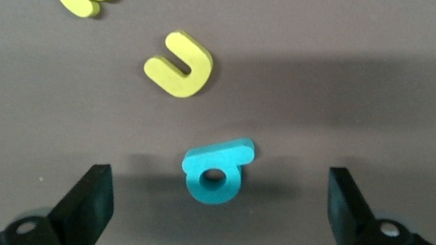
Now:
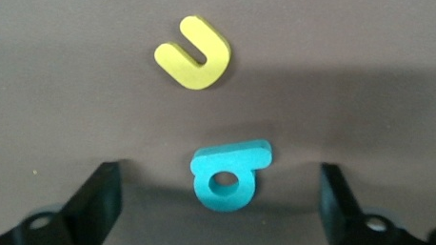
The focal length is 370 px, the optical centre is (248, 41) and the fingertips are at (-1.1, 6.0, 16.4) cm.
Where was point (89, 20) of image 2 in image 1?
[82, 39]
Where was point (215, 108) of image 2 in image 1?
[202, 111]
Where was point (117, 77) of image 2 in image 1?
[111, 89]
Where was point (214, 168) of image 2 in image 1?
[203, 166]
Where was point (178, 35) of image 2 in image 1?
[164, 49]
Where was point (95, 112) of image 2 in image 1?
[92, 121]
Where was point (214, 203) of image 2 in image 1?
[205, 197]
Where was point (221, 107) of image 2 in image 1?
[207, 110]
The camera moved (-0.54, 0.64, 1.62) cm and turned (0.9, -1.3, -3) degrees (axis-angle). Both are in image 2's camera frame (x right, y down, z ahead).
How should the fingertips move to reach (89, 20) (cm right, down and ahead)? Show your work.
In image 1: (82, 39)
Lens distortion: small
Corrected for the turn = (82, 39) rotated by (-0.9, 1.3, 3) degrees = (92, 36)
Parallax in y = 36 - 20 = 16 px
Pixels from centre = 36 - 41 = -5 px
Depth = (focal length * move down - pixels from centre * move ahead) / parallax = (370 * 0.64 - (-5) * 1.62) / 16 = (236.8 - (-8.1)) / 16 = 244.9 / 16 = 15.3 cm
Right of the camera = (x - centre x) * depth / focal length = (89 - 248) * 15.3 / 370 = -6.6 cm
Down from the camera = (y - centre y) * depth / focal length = (20 - 41) * 15.3 / 370 = -0.9 cm
From the fingertips = (right, down, depth) - fingertips = (-6.6, -0.9, 15.3) - (-1.1, 6.0, 16.4) = (-5.5, -6.9, -1.1) cm
Is that point where the fingertips would close? no
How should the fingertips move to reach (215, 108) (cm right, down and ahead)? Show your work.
In image 1: (202, 111)
Lens distortion: small
Corrected for the turn = (202, 111) rotated by (-0.9, 1.3, 3) degrees = (207, 115)
Parallax in x = 207 - 215 = -8 px, too small to triangulate
Estimated depth ~ 14.8 cm
Right of the camera = (x - centre x) * depth / focal length = (215 - 248) * 14.8 / 370 = -1.3 cm
Down from the camera = (y - centre y) * depth / focal length = (108 - 41) * 14.8 / 370 = 2.7 cm
From the fingertips = (right, down, depth) - fingertips = (-1.3, 2.7, 14.8) - (-1.1, 6.0, 16.4) = (-0.2, -3.3, -1.6) cm
Is that point where the fingertips would close? no
